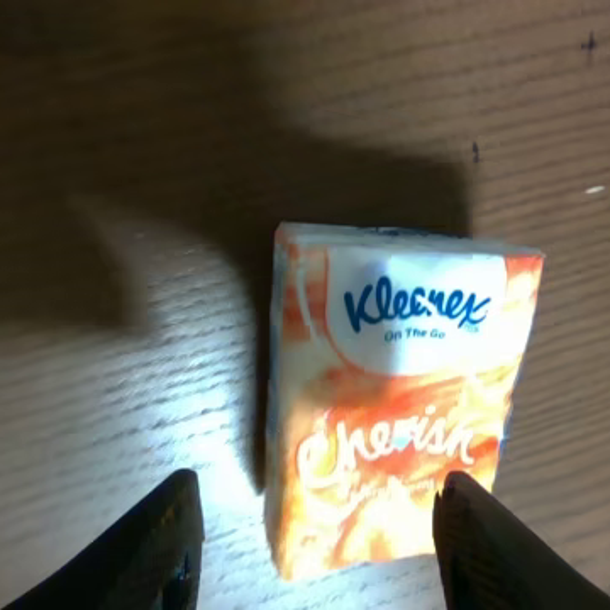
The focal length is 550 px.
Input: Quick sanity check: is the orange-and-white Kleenex tissue pack @ (405, 304) closer than 6 cm to the end effector tips? Answer in JSON.
Output: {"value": true}
